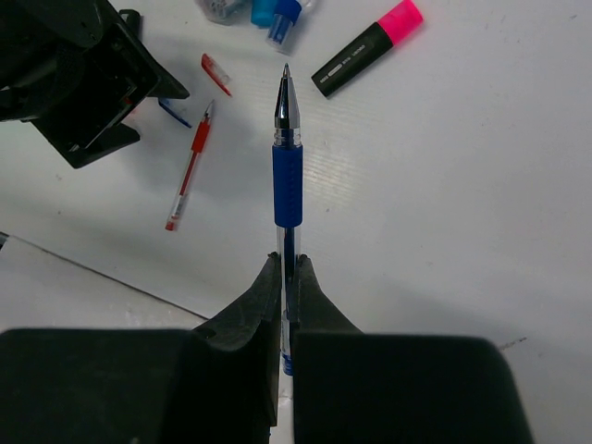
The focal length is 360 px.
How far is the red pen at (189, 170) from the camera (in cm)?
36.0
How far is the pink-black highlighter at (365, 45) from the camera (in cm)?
31.2
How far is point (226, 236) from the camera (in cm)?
35.6
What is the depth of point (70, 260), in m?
0.400
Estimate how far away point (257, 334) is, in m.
0.074
